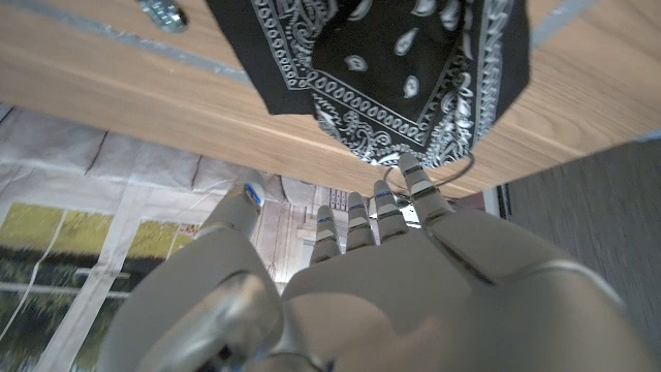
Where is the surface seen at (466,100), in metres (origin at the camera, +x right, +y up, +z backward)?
(0.112, 0.067, -0.183)

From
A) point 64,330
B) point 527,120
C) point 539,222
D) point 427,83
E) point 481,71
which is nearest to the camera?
point 481,71

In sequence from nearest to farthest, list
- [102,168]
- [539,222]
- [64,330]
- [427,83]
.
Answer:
[427,83], [64,330], [102,168], [539,222]

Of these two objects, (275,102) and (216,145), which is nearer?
(275,102)

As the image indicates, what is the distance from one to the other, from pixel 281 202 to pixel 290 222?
0.160ft

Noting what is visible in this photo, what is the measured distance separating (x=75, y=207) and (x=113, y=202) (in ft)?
0.18

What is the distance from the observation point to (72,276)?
1.257 feet

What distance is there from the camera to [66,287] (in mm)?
375

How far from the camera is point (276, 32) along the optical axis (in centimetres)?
22.6

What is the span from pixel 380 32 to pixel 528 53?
123 mm

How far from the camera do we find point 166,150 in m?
0.49

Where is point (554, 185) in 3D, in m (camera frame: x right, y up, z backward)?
(1.199, 0.032, -1.208)

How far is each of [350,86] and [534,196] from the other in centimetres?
156.0

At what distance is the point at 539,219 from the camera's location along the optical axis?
48.41 inches

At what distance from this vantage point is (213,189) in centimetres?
48.3

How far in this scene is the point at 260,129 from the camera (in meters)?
0.38

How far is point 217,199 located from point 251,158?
105 millimetres

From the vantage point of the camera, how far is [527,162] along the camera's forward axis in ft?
1.16

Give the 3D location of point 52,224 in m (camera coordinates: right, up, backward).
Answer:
(-0.478, -0.052, -0.403)

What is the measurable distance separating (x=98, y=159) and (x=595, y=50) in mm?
721

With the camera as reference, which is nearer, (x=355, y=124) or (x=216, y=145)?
(x=355, y=124)

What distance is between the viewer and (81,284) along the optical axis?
14.97 inches

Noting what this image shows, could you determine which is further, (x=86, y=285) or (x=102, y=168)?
(x=102, y=168)
